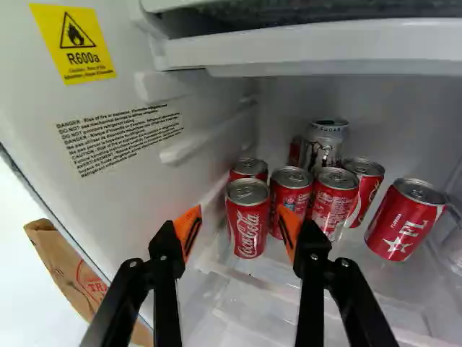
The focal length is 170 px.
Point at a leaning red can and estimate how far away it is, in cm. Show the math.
Location: (402, 223)
Edge pixels: (379, 255), (427, 182)
Size in the image = sqrt((427 - 379)^2 + (255 - 182)^2) = 87 px
Physical size ≈ 11.1 cm
Distance from the camera = focal length * physical size / size in the image = 170 * 11.1 / 87 = 21.7 cm
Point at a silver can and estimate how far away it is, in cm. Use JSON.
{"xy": [327, 148], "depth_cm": 25.4}
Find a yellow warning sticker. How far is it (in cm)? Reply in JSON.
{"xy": [74, 43], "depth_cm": 8.3}
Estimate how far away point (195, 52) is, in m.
0.111
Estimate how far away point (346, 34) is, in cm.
8.1
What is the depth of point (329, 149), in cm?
25.4
